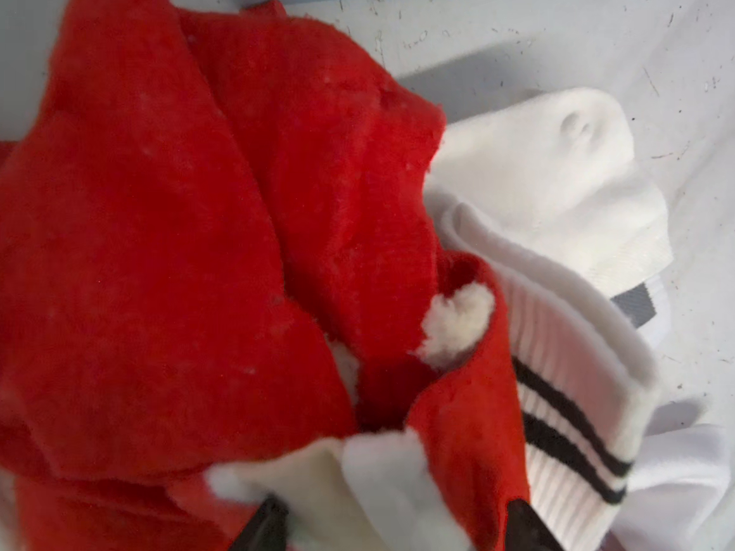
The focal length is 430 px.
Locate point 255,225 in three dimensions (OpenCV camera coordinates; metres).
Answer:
(-0.022, -0.009, 0.089)

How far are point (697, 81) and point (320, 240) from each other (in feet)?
0.668

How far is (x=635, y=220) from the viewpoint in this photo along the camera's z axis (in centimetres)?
13.2

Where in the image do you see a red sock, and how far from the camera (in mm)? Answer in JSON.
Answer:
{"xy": [145, 251], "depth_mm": 83}

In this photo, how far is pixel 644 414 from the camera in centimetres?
7.9

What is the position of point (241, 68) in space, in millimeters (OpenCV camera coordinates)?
(-27, -43, 97)

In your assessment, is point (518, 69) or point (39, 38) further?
point (518, 69)

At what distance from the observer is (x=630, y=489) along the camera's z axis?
0.164 metres

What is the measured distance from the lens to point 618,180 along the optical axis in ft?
0.438

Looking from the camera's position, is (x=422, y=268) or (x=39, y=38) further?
(x=39, y=38)

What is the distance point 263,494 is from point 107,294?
0.044m

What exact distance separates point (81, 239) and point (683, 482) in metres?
0.225

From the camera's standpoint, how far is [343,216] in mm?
84

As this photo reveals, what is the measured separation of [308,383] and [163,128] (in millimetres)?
54

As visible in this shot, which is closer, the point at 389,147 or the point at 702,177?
the point at 389,147

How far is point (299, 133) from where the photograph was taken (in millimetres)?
92

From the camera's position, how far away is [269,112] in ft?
0.312

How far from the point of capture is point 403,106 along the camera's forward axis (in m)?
0.097
